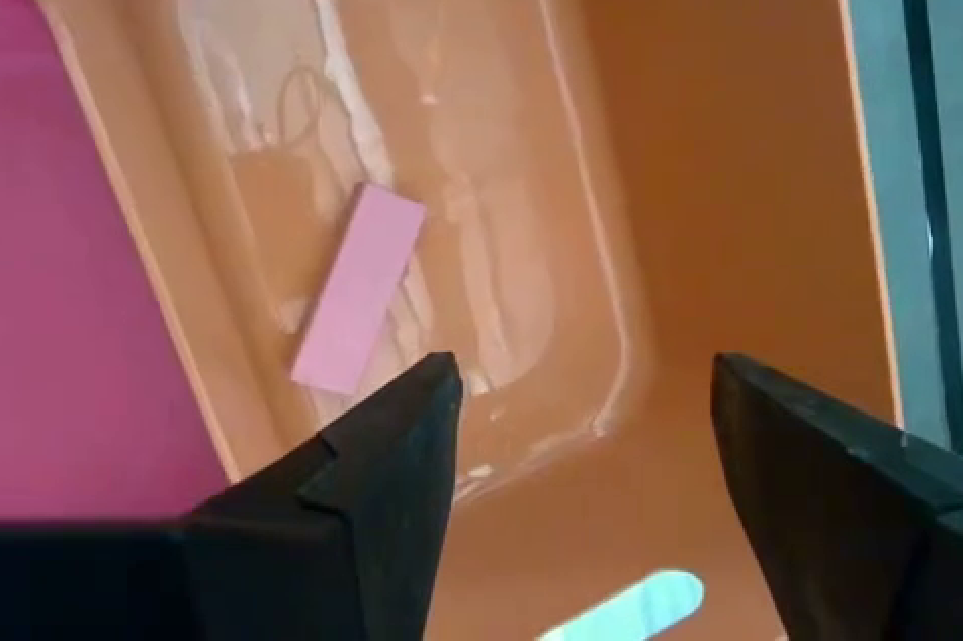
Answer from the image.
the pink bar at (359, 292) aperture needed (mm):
23
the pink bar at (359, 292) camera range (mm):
237
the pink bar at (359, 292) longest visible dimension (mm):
75
